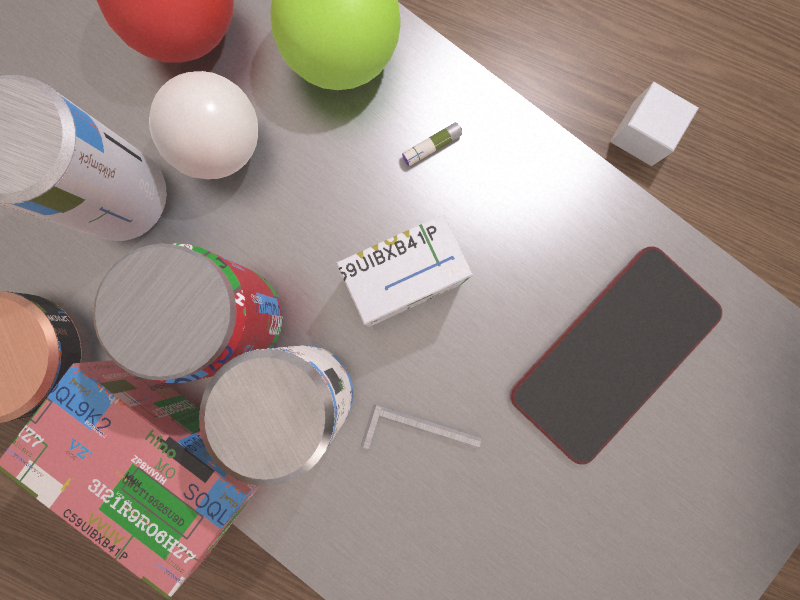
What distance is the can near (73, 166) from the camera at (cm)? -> 29.2
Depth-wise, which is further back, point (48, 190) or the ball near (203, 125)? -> ball near (203, 125)
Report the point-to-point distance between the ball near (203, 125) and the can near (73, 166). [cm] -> 8.0
